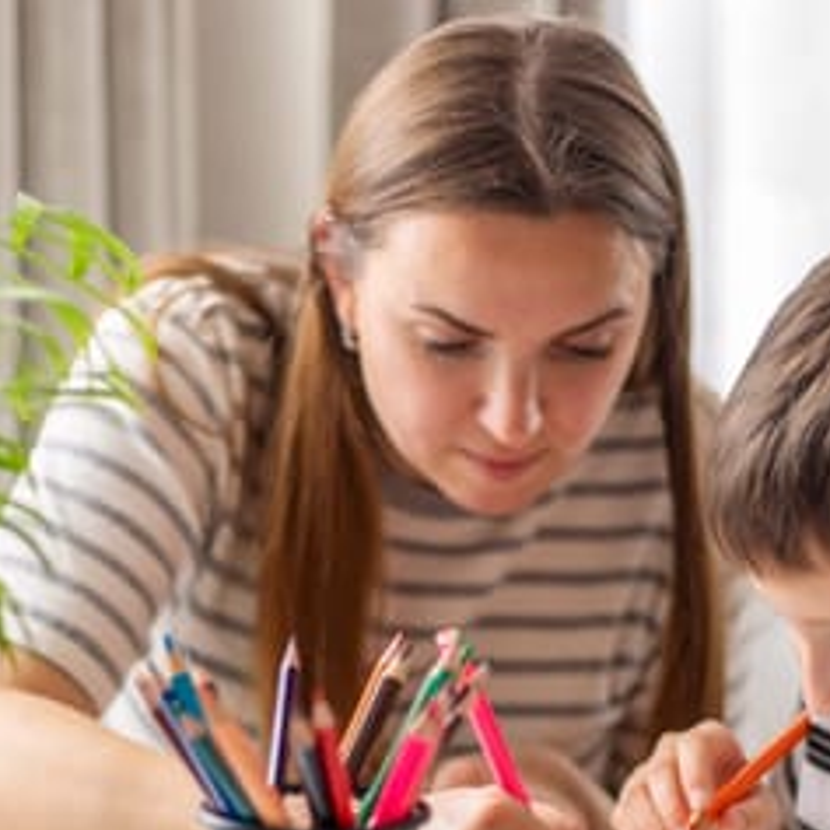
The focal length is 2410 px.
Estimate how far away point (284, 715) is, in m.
0.877
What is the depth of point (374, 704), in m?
0.916
